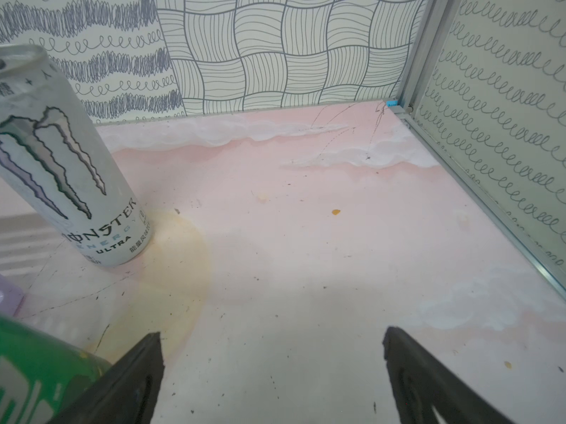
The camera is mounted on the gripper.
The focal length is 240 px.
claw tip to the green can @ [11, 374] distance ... 9.2 cm.
